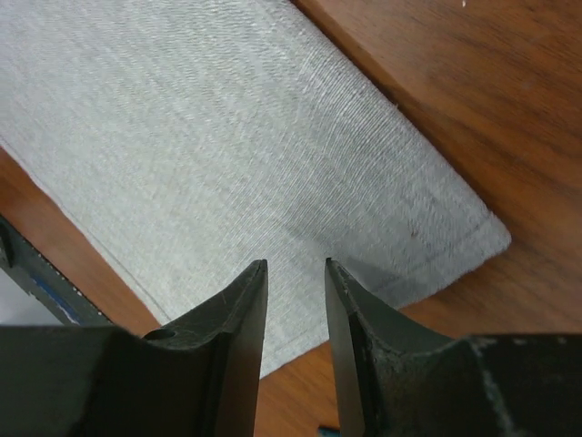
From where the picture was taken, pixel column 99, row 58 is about 177 millimetres away.
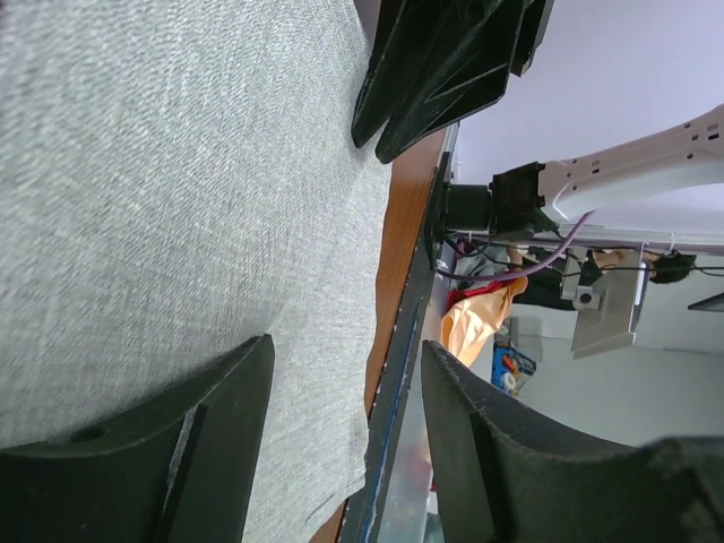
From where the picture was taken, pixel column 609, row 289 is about 944 millimetres away.
